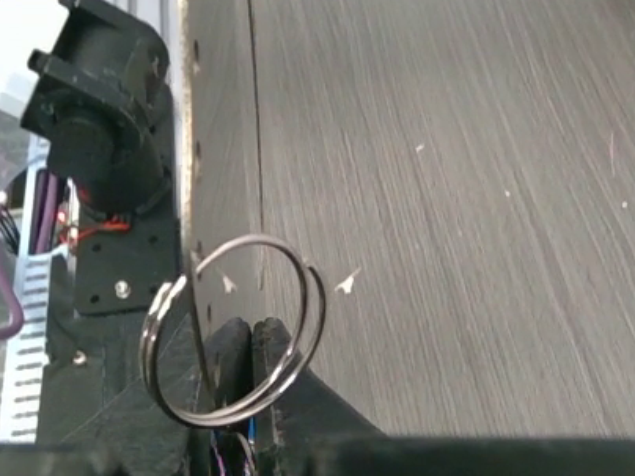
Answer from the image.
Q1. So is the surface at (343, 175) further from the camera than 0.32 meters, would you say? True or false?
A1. true

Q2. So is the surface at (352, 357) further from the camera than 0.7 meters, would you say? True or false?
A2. false

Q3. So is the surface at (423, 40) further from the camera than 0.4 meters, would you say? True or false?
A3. true

